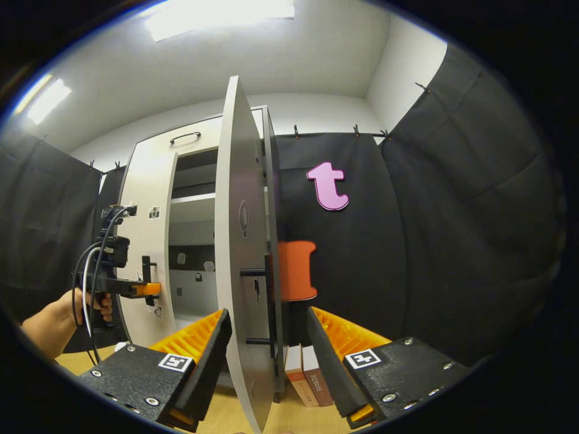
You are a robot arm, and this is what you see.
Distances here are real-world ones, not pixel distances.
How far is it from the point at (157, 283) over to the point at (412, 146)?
124.1 centimeters
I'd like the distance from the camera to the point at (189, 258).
77.2 centimeters
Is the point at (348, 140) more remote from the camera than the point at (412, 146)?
yep
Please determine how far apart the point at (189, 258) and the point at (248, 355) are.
73.2 centimeters
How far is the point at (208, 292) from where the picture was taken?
72.1 centimeters
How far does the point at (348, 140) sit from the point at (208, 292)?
125.8 centimeters
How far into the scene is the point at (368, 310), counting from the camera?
76.9 centimeters
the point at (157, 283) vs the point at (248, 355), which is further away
the point at (157, 283)
